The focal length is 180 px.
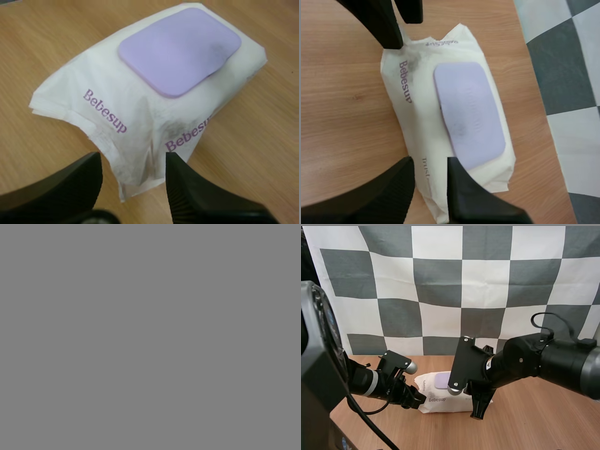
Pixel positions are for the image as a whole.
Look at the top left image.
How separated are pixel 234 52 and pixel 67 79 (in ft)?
0.486

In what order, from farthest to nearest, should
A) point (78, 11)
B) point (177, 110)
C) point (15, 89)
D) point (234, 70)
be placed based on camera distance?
point (78, 11), point (15, 89), point (234, 70), point (177, 110)

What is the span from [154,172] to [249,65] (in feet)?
0.442

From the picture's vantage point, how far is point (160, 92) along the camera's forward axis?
0.425ft

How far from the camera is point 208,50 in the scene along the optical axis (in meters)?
0.156

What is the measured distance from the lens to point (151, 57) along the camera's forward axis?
0.462 ft

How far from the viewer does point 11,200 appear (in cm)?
5.3

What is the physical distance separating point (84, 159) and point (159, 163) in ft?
0.206

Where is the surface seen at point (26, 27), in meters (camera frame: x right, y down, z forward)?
(-0.159, -0.105, 0.226)

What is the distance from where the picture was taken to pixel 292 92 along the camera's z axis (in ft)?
0.876

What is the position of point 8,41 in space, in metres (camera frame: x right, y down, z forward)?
(-0.170, -0.083, 0.211)

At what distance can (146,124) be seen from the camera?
0.417 ft

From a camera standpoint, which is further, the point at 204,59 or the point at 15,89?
the point at 15,89

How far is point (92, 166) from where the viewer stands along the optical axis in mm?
92

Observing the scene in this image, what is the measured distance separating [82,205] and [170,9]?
19.1 centimetres

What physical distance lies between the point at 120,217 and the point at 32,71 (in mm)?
178

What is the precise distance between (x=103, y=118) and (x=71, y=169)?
0.063m

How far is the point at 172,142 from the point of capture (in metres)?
0.137

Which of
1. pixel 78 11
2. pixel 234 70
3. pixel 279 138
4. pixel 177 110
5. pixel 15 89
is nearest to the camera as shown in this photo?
pixel 177 110

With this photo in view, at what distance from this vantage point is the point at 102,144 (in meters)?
0.143

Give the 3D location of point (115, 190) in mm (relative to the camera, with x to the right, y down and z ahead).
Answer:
(-34, 70, 162)

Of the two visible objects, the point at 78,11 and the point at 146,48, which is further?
the point at 78,11

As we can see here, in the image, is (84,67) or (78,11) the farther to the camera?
(78,11)
